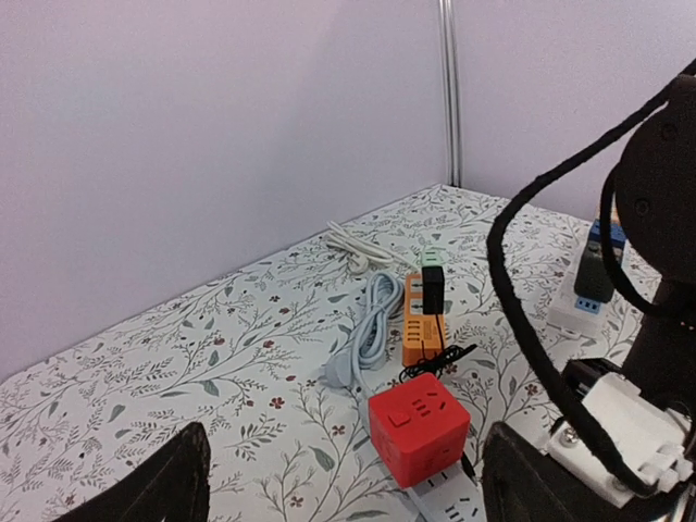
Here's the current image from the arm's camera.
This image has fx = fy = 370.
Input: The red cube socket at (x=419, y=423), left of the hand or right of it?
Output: right
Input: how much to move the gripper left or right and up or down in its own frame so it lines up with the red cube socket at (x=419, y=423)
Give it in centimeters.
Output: right 5, down 12
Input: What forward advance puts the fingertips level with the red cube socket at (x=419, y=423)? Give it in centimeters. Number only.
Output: 11
